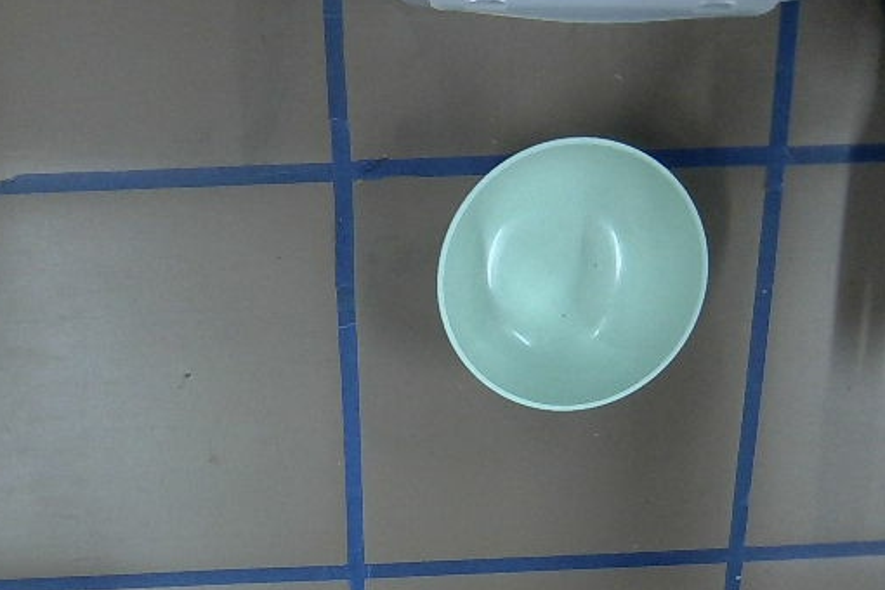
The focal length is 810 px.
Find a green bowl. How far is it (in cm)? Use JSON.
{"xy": [575, 261], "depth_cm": 45.1}
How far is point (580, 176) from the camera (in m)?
0.418
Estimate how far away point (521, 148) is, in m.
0.438
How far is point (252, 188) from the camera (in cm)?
43.9
